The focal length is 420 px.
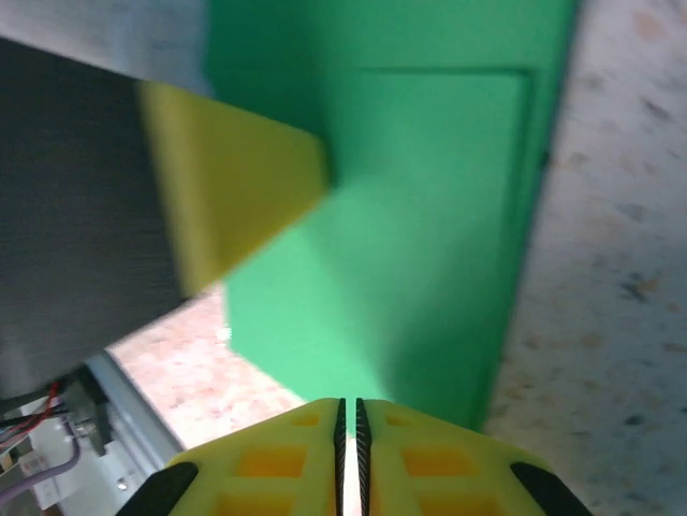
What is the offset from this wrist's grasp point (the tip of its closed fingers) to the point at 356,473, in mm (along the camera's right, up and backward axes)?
(2, -27, -29)

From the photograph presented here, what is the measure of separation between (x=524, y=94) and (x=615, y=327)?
0.130 ft

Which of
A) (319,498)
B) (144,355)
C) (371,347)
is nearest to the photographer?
(319,498)

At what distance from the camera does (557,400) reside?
76 mm

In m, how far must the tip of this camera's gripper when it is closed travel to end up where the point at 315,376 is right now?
0.032

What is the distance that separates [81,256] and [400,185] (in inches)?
2.30

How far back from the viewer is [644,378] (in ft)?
0.214

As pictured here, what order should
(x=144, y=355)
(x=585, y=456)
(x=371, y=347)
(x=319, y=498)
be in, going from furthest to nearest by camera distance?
(x=144, y=355), (x=371, y=347), (x=585, y=456), (x=319, y=498)

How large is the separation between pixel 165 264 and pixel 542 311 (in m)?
0.065

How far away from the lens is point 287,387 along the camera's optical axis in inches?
5.30

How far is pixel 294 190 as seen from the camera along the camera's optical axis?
85 mm

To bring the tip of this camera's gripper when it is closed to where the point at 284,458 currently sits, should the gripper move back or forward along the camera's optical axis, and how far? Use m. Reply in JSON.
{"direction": "back", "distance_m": 0.024}

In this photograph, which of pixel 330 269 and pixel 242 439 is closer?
pixel 242 439

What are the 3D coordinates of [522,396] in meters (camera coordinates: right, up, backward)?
(0.034, -0.026, -0.080)

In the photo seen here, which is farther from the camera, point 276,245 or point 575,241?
point 276,245

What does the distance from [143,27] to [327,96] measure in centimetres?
8.6

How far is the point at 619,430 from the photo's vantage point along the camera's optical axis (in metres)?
0.070

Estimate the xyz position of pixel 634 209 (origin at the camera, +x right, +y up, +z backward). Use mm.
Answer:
(42, 8, -60)

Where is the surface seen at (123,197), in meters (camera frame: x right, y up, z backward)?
(-0.034, 0.010, -0.065)

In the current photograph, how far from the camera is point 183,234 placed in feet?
0.227

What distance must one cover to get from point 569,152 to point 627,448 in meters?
0.050

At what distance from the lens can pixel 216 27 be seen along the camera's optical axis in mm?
111

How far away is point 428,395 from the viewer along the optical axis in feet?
0.313

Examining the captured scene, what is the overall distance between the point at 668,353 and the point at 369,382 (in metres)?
0.064

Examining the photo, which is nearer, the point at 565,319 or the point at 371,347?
the point at 565,319

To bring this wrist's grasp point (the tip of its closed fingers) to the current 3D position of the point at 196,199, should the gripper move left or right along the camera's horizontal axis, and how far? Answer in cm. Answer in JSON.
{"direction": "left", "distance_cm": 2.6}

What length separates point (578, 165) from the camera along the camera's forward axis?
6.4 centimetres
